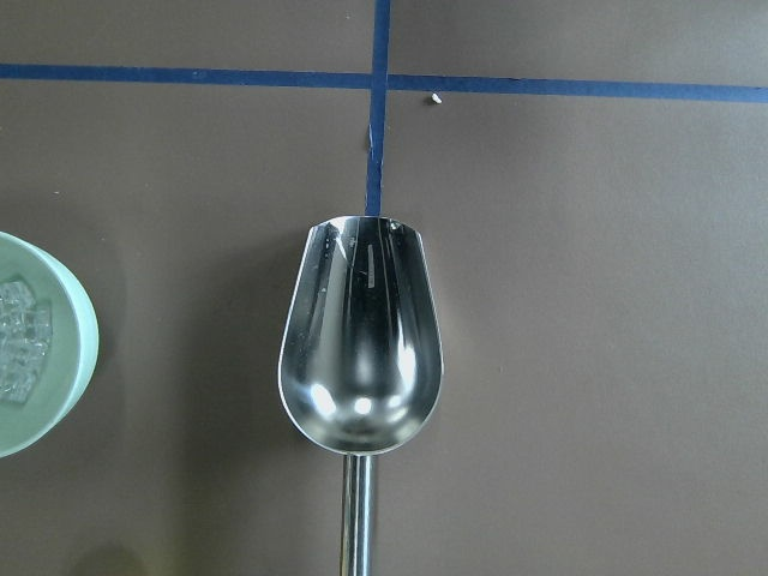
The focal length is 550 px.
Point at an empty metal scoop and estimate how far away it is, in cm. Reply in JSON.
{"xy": [361, 359], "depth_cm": 34.0}
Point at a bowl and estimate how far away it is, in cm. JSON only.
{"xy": [36, 349], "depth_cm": 36.9}
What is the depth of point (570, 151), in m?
0.370
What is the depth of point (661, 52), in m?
0.369
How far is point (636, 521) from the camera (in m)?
0.368
